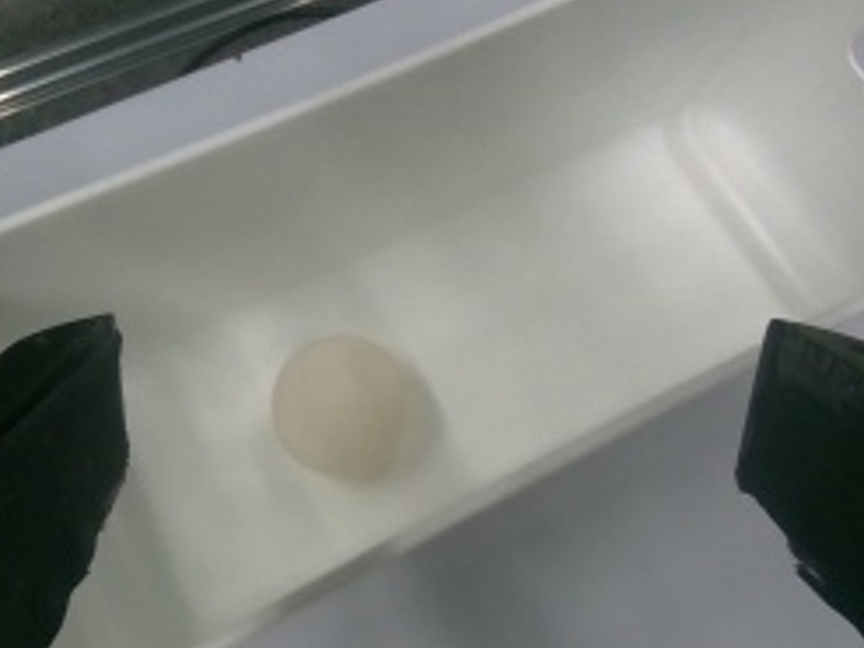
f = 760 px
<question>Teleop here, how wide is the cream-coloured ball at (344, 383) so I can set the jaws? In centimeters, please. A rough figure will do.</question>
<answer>4 cm</answer>
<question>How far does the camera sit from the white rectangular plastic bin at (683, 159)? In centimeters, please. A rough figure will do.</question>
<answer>27 cm</answer>
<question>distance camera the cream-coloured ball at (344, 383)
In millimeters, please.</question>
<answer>243 mm</answer>
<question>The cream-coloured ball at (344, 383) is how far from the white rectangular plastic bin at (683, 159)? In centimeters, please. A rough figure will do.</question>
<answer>14 cm</answer>
